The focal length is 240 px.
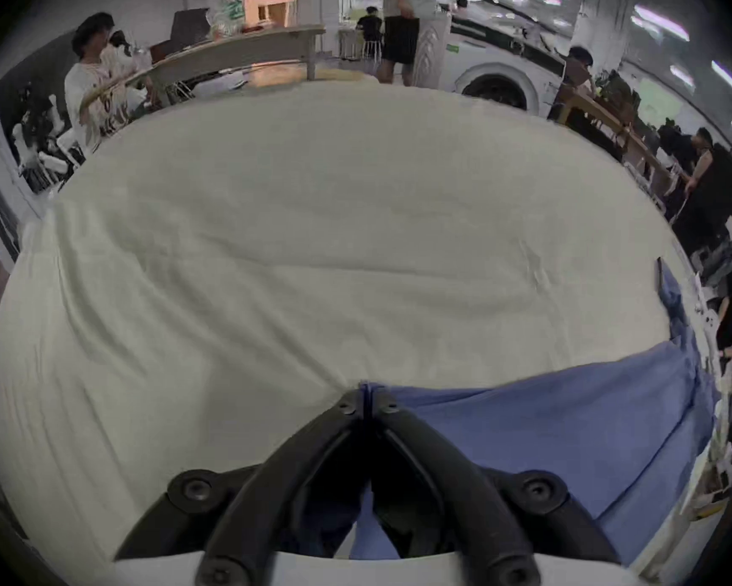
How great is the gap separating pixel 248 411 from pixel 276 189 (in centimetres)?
18.6

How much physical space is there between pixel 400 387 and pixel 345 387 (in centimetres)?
3.0

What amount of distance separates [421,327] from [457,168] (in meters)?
0.206

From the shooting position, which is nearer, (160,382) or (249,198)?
(160,382)

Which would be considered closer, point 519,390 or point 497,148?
point 519,390

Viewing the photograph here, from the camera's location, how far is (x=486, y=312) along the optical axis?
155 mm

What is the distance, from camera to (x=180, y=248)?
0.160 metres

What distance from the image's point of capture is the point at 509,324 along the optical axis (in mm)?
151

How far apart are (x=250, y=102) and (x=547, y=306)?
1.993ft

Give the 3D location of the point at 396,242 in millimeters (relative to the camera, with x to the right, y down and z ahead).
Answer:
(23, -38, 178)

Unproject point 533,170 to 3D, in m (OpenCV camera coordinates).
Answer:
(0.257, -0.186, 0.280)

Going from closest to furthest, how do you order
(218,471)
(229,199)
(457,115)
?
(218,471), (229,199), (457,115)

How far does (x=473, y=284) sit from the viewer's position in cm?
16.5

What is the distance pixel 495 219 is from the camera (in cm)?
20.4

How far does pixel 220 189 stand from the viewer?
7.88 inches

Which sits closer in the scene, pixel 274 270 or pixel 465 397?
pixel 465 397

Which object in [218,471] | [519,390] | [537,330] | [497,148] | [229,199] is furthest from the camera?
[497,148]

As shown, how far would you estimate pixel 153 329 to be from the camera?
125 mm

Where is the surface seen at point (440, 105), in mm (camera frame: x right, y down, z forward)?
(162, -398, 397)

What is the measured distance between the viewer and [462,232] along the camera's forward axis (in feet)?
0.623

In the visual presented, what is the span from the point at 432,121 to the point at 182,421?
47.8cm

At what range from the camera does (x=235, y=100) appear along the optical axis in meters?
0.391

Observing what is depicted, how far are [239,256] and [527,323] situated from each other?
218 mm
